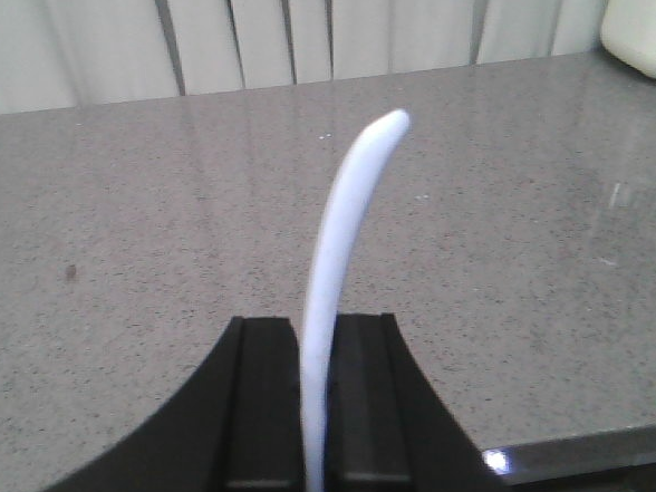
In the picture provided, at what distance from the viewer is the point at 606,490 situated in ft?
1.474

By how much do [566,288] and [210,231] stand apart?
1.156ft

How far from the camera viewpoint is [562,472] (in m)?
0.421

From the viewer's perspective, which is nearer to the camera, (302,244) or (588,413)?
(588,413)

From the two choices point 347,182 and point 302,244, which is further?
point 302,244

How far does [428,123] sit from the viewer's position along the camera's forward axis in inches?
29.31

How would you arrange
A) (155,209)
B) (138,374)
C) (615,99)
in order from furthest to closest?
(615,99)
(155,209)
(138,374)

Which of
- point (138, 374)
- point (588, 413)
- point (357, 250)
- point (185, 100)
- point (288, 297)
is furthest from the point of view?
point (185, 100)

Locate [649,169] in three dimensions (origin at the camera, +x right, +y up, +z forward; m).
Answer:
(0.359, 0.087, 0.630)

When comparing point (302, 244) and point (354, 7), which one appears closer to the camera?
point (302, 244)

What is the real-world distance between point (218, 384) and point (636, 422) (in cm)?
40.0

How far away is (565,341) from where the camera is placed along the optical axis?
1.493 feet

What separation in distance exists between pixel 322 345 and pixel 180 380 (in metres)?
0.376

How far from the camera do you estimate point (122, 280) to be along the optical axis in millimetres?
538

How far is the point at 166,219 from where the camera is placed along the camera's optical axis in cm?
61.1

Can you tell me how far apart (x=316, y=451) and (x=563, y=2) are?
93.2cm

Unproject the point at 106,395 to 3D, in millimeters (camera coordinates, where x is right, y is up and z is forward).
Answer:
(-174, -117, 439)

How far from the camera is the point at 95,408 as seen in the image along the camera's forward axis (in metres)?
0.431

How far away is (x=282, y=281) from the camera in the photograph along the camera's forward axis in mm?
525

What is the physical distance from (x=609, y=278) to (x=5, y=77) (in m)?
0.844

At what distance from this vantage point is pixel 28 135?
778 millimetres

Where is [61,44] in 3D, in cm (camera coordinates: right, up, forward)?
(-40.0, 30.4, 81.1)

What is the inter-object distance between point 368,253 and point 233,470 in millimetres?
478
